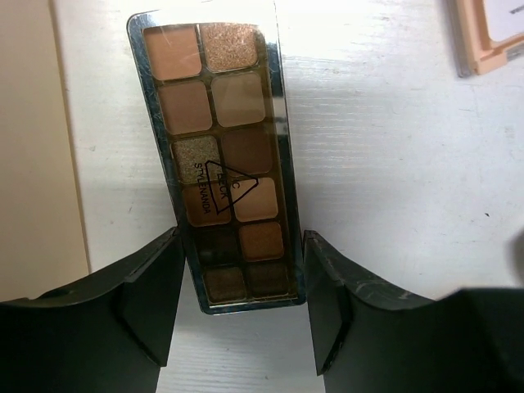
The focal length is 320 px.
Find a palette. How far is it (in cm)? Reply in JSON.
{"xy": [208, 63], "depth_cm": 11.4}
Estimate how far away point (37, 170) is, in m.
0.14
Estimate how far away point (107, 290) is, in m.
0.07
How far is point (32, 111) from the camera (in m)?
0.13
